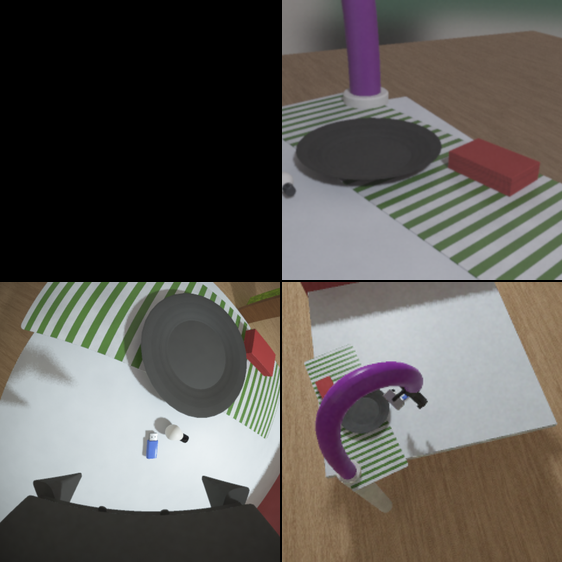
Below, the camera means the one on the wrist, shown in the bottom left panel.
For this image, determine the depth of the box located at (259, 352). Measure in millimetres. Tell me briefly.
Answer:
Close to 218 millimetres.
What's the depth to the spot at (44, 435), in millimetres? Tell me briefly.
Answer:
That's 194 millimetres.
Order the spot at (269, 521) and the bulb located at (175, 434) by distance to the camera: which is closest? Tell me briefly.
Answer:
The bulb located at (175, 434) is nearer the lens.
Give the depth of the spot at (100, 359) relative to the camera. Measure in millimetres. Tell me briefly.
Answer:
It's 190 millimetres away.
